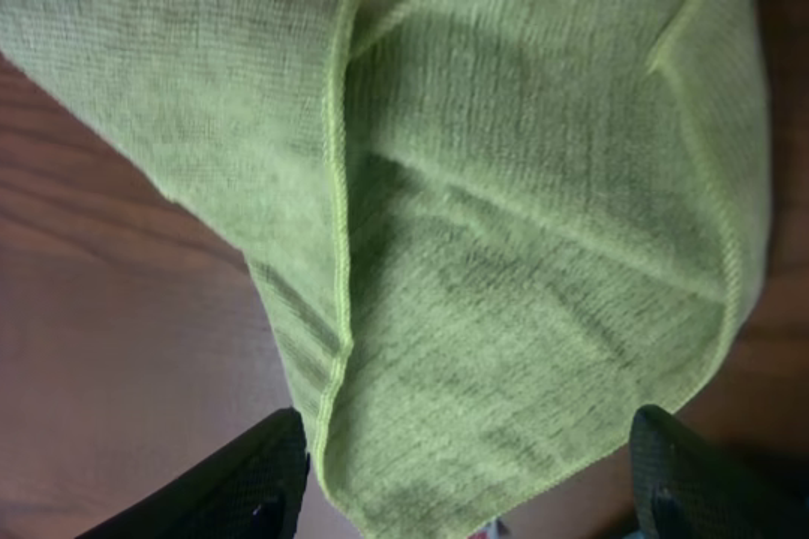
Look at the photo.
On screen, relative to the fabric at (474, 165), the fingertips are lower.
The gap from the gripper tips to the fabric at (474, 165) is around 8 centimetres.
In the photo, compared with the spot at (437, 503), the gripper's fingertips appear higher.
